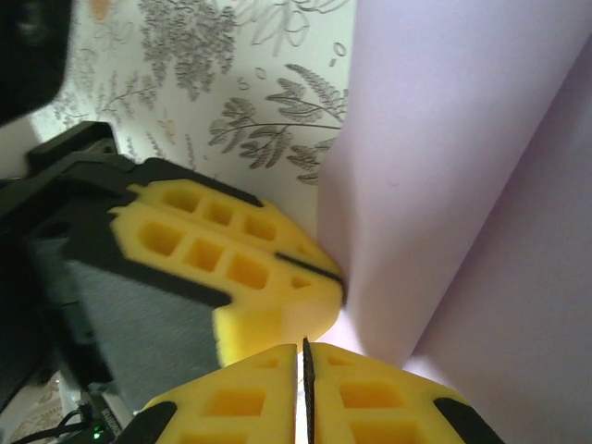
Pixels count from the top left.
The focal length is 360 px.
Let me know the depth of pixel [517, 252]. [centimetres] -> ~7.6 cm
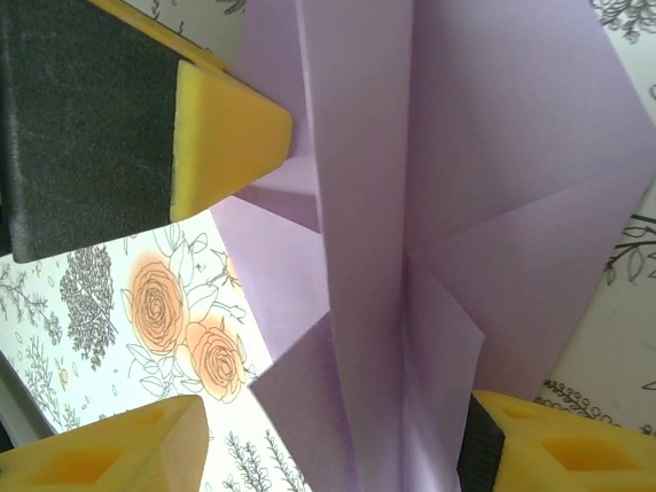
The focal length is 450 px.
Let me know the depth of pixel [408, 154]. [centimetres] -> ~11.4 cm
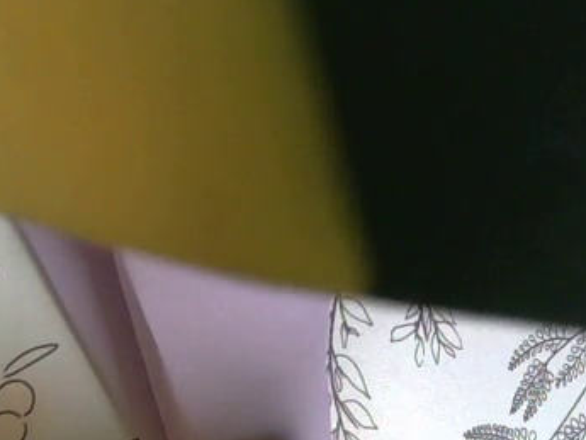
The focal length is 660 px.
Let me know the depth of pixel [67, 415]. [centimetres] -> ~8.4 cm
